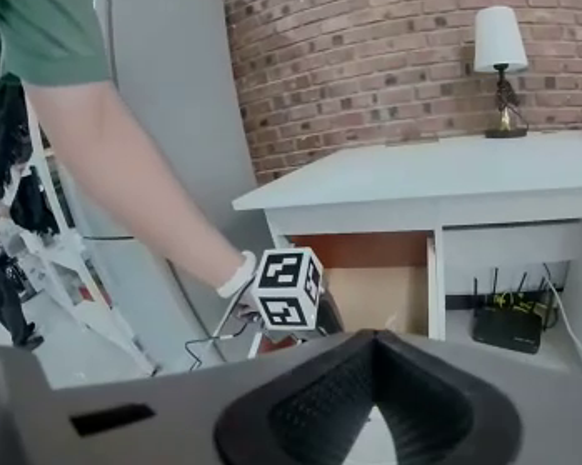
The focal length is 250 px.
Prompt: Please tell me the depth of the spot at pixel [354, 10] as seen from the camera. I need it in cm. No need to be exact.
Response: 67

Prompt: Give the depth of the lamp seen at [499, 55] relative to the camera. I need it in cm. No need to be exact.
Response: 41

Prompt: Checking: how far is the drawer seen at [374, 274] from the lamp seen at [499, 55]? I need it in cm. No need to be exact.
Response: 66

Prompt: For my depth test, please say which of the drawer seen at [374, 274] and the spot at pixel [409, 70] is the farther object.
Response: spot at pixel [409, 70]

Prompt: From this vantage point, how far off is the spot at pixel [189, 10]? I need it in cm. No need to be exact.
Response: 70

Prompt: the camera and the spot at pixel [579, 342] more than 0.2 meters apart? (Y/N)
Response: Y.

